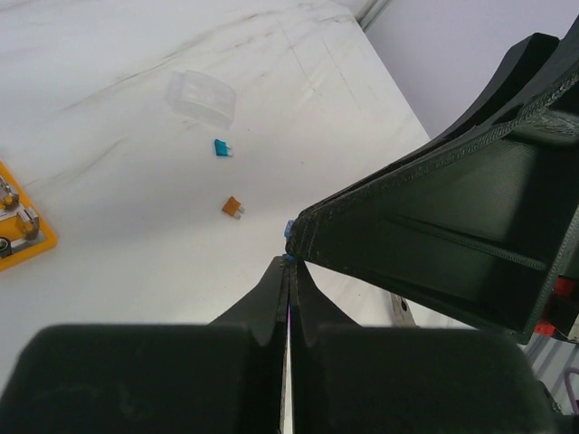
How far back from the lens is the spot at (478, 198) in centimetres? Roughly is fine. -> approx. 10 cm
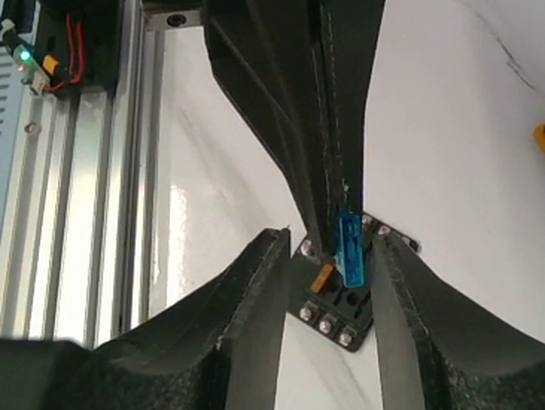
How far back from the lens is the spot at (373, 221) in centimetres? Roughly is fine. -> approx. 40 cm
